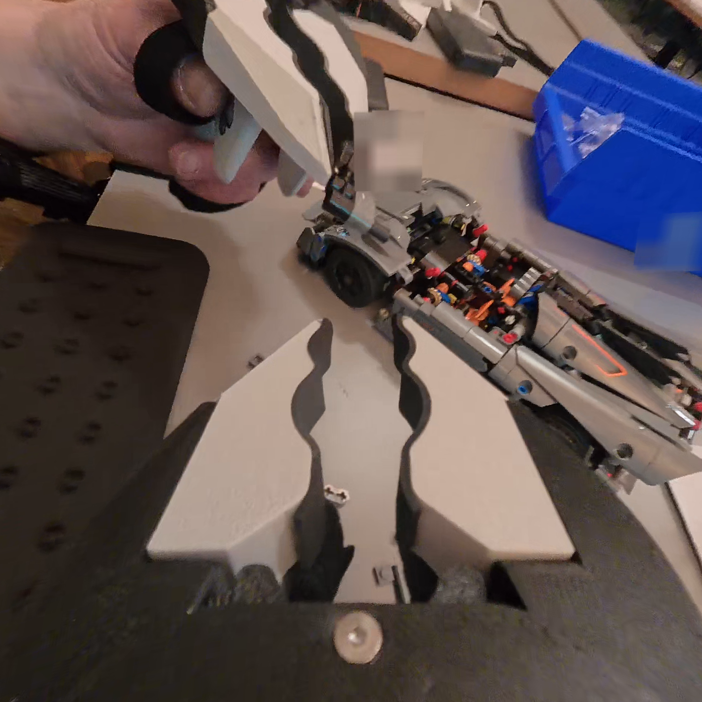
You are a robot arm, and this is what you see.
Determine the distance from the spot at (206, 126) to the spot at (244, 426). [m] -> 0.187 m or so.
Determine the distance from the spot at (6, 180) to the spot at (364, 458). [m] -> 0.264 m or so.
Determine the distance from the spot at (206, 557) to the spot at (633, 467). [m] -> 0.220 m or so.
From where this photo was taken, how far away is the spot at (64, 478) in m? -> Looks like 0.170 m.
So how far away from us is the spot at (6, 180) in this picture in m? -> The camera is 0.243 m from the spot at (6, 180).
